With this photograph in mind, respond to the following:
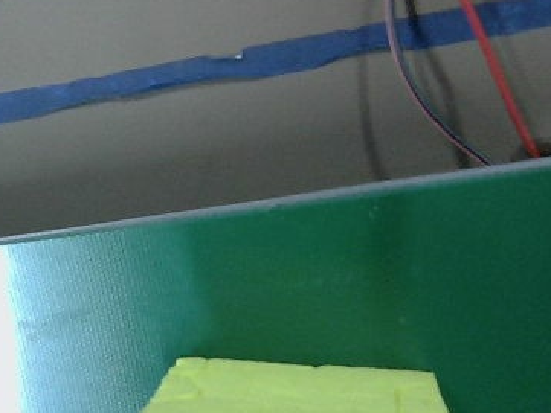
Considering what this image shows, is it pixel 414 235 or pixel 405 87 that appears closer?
pixel 414 235

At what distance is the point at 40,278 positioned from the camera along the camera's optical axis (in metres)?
0.166

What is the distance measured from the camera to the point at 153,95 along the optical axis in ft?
0.756

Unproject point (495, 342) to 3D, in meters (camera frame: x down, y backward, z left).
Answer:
(0.030, -0.159, -0.048)

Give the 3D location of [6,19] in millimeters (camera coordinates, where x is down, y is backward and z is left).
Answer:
(-62, -232, 89)

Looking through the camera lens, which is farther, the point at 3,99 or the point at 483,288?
the point at 3,99

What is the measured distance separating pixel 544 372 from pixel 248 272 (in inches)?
2.70

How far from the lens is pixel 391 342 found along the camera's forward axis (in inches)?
6.30

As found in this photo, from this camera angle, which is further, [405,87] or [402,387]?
[405,87]

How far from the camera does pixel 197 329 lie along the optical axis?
0.163 meters

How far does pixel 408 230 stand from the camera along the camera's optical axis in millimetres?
159

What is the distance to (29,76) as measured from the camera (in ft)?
0.763

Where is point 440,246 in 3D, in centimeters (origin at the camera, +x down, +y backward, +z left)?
(0.9, -15.9, -3.6)

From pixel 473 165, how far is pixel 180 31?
0.101 meters

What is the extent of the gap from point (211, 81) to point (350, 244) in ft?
0.303

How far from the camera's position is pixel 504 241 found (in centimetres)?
15.8

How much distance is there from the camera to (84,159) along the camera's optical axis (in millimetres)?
234

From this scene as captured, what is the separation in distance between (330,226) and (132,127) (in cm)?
9.8

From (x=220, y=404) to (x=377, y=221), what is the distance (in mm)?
53

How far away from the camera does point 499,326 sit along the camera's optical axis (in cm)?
15.9
